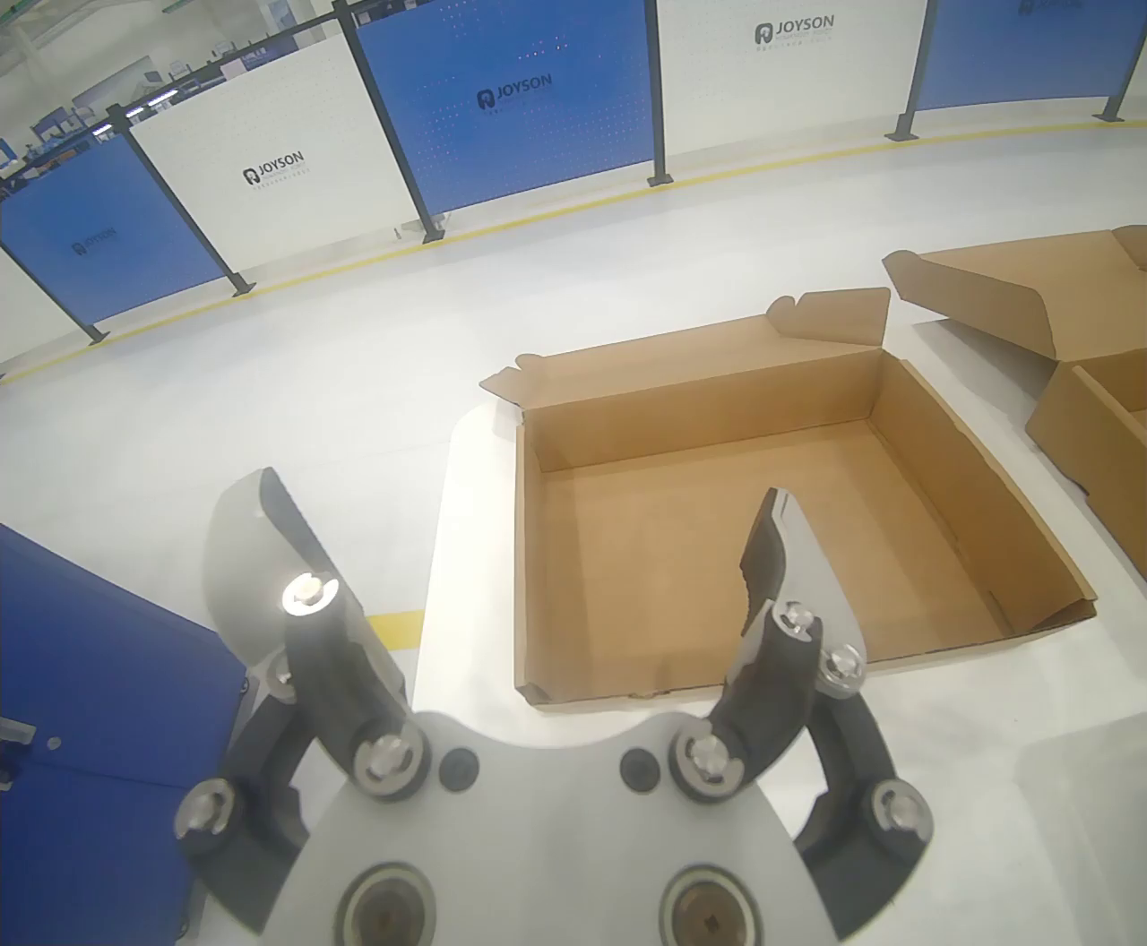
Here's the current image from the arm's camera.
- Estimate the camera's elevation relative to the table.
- about 31.2 centimeters
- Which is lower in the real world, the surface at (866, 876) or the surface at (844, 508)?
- the surface at (844, 508)
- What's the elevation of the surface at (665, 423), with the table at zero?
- about 3.0 centimeters
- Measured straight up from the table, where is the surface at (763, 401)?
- about 3.4 centimeters
